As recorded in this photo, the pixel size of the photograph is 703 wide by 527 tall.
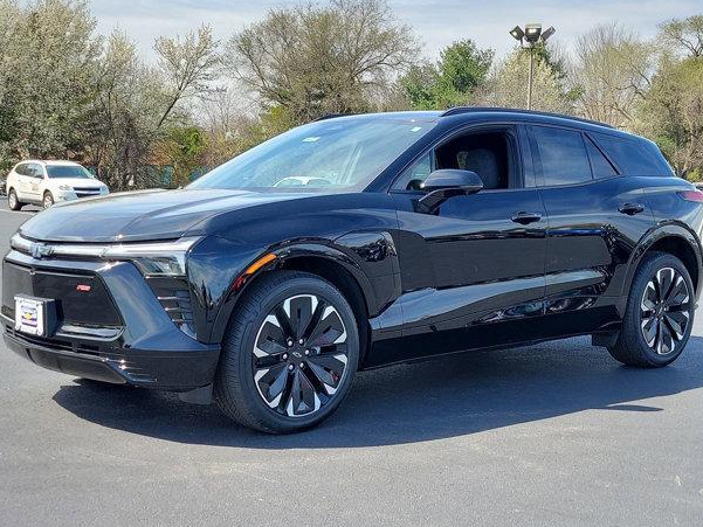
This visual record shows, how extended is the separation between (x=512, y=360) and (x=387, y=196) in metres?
2.34

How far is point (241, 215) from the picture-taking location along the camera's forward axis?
488 centimetres

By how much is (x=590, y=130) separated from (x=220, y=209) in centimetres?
308

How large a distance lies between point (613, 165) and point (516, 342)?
1.60 meters

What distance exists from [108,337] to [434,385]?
2.35 m

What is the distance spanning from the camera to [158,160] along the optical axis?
48.5m

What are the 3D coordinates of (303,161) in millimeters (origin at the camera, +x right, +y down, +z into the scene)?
(-279, -593, 5975)

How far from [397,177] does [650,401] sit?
208 cm

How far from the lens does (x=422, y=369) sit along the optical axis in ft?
22.4

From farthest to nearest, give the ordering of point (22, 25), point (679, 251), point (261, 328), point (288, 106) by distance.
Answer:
point (288, 106) > point (22, 25) > point (679, 251) > point (261, 328)

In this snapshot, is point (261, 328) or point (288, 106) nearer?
point (261, 328)

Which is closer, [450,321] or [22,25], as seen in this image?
[450,321]

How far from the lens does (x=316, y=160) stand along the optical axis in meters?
5.94

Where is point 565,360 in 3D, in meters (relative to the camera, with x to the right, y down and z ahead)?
(1.55, 0.70, 7.40)

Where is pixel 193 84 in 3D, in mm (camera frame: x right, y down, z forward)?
(-8034, -9105, 52183)

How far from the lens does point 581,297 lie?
641 centimetres

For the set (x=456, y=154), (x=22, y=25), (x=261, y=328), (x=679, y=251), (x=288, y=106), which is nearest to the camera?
(x=261, y=328)

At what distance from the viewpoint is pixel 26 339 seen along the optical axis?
507 centimetres

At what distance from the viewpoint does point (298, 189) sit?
5.57m

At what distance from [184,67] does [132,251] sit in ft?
160

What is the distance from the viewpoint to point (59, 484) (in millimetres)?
4183

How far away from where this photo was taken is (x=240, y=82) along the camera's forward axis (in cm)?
5901

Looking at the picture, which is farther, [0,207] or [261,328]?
[0,207]
